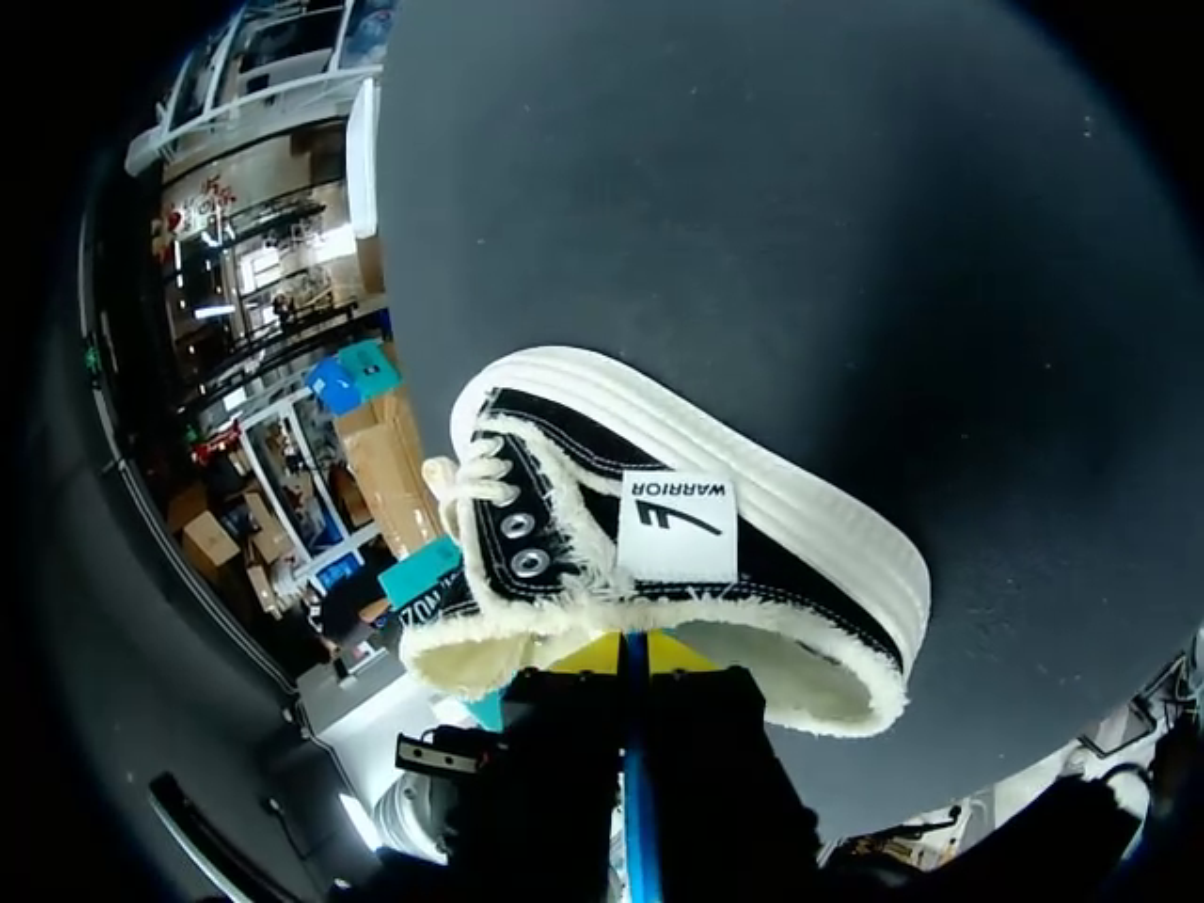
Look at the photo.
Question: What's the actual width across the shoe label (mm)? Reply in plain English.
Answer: About 34 millimeters, judging by the image.

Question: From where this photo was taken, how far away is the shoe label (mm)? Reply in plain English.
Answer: About 114 millimeters.

